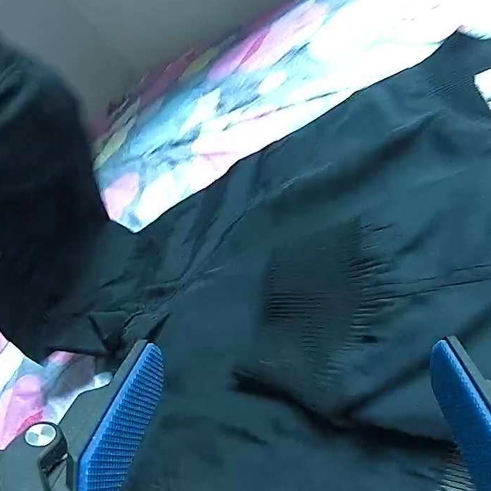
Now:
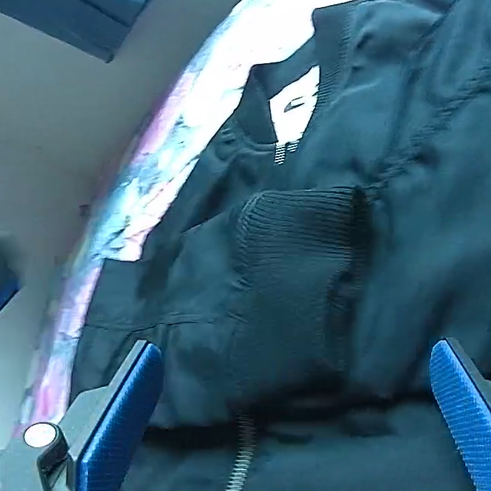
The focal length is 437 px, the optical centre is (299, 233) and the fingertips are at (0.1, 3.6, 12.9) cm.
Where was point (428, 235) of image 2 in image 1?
out of view
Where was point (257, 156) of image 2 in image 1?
[466, 126]
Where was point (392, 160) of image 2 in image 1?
out of view
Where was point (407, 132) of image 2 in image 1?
out of view
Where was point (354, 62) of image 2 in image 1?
out of view
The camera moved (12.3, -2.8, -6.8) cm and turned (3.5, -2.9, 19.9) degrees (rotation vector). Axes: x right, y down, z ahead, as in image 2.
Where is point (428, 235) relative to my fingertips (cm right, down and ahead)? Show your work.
Same point in image 1: out of view, so can't triangulate
Estimated depth ≈ 15.9 cm
Right of the camera ≈ 4.9 cm
Down from the camera ≈ 0.0 cm
Offset = (right, down, depth) - fingertips = (4.9, 0.0, 15.9) - (0.1, 3.6, 12.9) = (4.8, -3.6, 3.0) cm
Between the fingers? no
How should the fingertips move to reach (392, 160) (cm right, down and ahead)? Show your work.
Same point in image 1: out of view, so can't triangulate
Estimated depth ≈ 19.2 cm
Right of the camera = (x - centre x) × depth / focal length = (392 - 299) × 19.2 / 437 = 4.1 cm
Down from the camera = (y - centre y) × depth / focal length = (160 - 233) × 19.2 / 437 = -3.2 cm
Offset = (right, down, depth) - fingertips = (4.1, -3.2, 19.2) - (0.1, 3.6, 12.9) = (4.0, -6.8, 6.3) cm
Between the fingers? no
